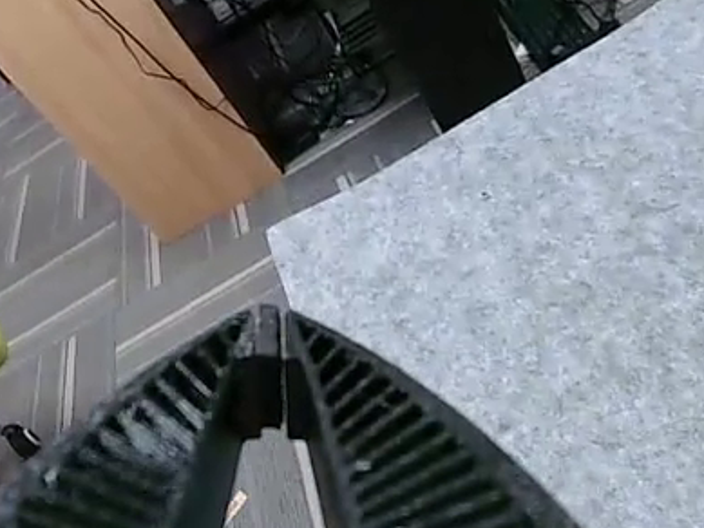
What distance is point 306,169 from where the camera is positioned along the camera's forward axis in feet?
5.091

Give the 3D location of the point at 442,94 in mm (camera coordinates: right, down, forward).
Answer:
(146, -272, 1314)

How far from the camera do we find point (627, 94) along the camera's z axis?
0.388 meters

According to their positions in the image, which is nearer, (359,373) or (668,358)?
(359,373)

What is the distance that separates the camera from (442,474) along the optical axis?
97 millimetres

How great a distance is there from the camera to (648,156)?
36.2cm

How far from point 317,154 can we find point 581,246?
48.35 inches

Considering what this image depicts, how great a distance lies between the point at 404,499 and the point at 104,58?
1.367 meters

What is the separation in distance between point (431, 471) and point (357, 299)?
1.048 feet

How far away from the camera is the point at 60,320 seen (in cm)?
161.1

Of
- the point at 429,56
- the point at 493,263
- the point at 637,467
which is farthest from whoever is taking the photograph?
the point at 429,56

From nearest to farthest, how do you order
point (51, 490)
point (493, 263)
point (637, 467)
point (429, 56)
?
point (51, 490), point (637, 467), point (493, 263), point (429, 56)

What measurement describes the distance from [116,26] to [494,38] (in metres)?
0.607

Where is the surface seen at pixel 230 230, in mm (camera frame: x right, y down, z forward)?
(-221, -61, 1489)

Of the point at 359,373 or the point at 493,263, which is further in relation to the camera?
the point at 493,263

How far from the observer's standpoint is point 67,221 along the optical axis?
6.016 ft

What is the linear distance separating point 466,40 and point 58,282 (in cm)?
98.3

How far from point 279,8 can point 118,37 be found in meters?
0.597

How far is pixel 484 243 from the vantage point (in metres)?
0.388

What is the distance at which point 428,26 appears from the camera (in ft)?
4.012

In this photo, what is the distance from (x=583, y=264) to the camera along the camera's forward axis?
1.148ft

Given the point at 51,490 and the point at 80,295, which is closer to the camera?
the point at 51,490

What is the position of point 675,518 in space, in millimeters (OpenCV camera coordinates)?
(104, 81, 281)
